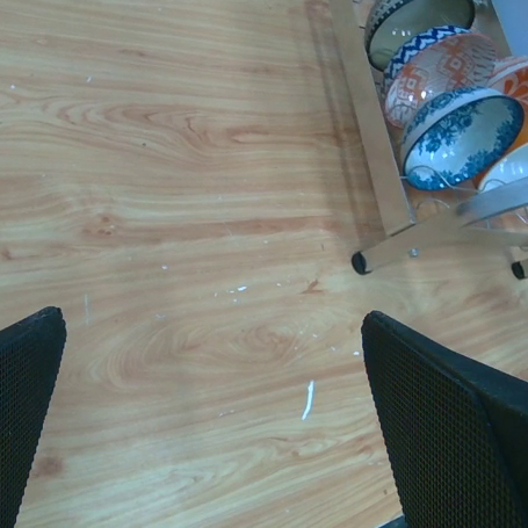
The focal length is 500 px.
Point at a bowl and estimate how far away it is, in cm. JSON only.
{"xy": [465, 127], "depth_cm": 50.6}
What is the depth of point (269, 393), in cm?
39.7
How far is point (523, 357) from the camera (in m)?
0.561
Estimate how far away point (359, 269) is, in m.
0.486
